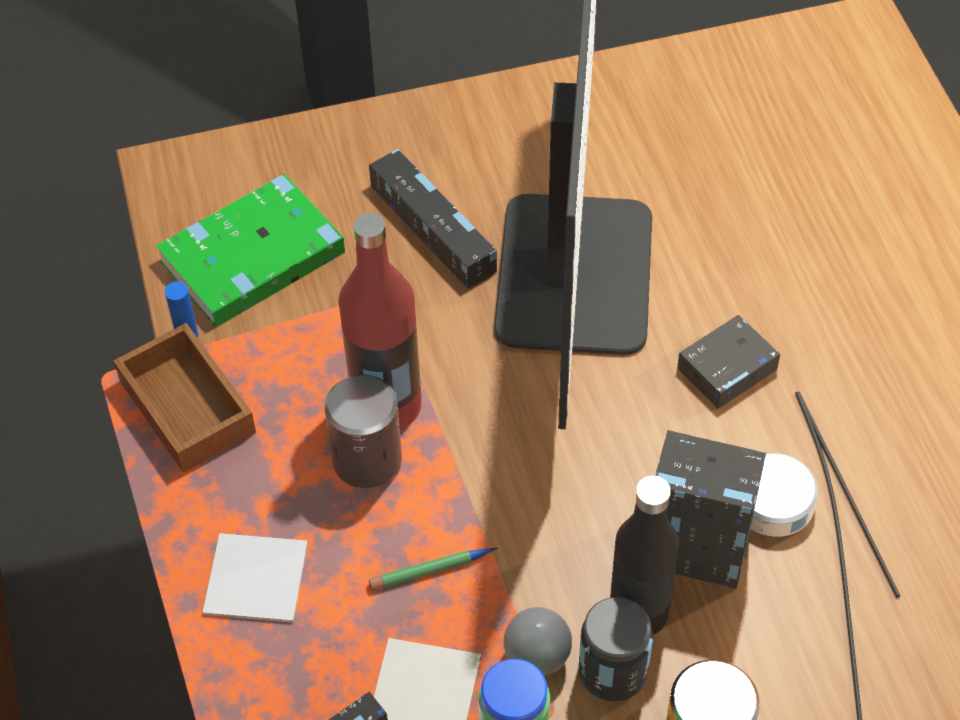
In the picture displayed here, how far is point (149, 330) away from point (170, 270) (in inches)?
41.73

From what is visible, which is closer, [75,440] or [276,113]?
[75,440]

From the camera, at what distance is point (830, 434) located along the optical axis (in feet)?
6.406

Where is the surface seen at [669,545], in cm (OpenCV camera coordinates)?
(17.6, 17.2, 169.8)

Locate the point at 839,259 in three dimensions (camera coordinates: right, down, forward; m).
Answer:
(0.411, -0.115, 2.091)

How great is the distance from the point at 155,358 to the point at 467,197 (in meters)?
0.418

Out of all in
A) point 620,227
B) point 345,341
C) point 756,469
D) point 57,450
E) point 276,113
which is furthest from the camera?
point 276,113

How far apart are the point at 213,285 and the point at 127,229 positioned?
1.267m

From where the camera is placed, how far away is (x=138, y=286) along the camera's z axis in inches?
125.36

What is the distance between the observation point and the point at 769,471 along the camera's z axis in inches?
74.23

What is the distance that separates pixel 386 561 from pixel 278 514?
0.127m

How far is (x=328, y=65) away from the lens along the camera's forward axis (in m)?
3.118

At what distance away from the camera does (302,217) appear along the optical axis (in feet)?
6.893

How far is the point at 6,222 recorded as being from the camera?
327.3cm

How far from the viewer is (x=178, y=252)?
207.3 centimetres

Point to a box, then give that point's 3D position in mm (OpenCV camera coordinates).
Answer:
(728, 361), at (268, 2, 1972)

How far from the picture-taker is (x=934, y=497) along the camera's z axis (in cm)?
190.5

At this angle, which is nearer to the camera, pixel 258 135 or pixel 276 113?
pixel 258 135
